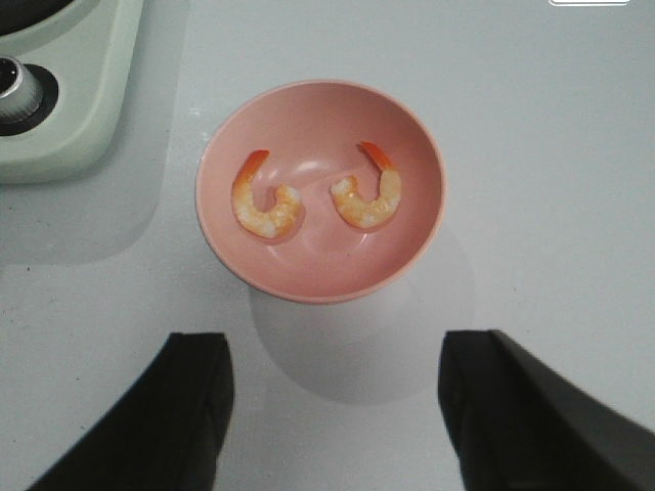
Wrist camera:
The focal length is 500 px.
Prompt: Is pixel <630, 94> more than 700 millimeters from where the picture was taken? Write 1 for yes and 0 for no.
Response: 0

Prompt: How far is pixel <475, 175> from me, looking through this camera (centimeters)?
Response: 33.9 centimeters

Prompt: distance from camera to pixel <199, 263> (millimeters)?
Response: 321 millimeters

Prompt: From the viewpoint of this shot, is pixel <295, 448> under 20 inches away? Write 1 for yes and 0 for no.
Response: 1

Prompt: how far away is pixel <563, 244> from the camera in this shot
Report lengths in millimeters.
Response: 317 millimeters

